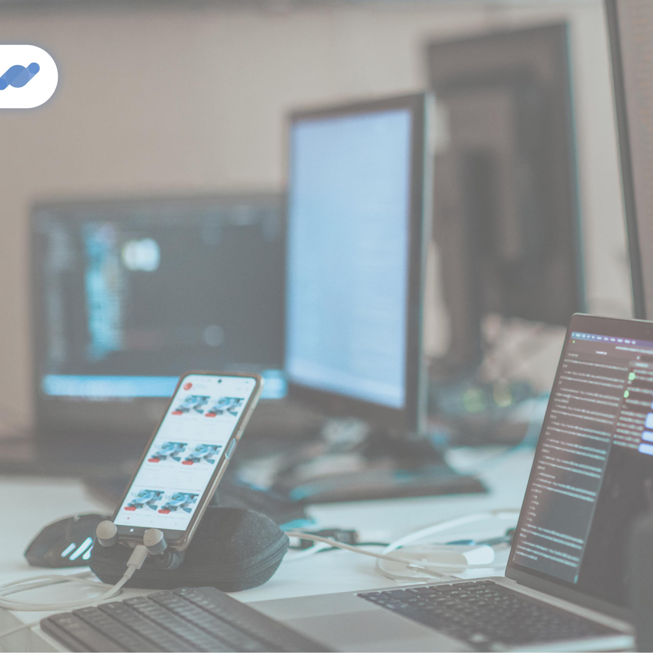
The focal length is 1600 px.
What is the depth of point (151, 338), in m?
1.836
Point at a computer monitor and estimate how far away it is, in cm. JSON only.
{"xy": [504, 183], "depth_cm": 182.2}
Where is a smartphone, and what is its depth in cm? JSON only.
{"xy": [186, 455], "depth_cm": 128.3}
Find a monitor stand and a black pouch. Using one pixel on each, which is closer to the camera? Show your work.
Monitor stand: pixel (374, 474), depth ≈ 159.6 cm
Black pouch: pixel (208, 556), depth ≈ 120.7 cm
Depths: 120.7 < 159.6
Closer to the camera: black pouch
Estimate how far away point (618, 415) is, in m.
1.139
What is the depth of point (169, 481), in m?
1.270
